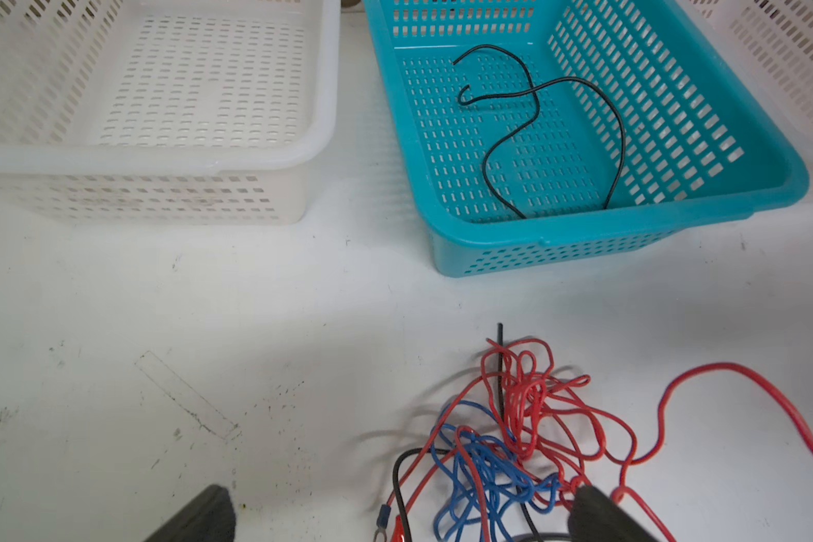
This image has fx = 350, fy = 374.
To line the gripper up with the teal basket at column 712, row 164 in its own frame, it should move 235 mm right and 61 mm up.
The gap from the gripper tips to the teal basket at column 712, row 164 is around 327 mm.
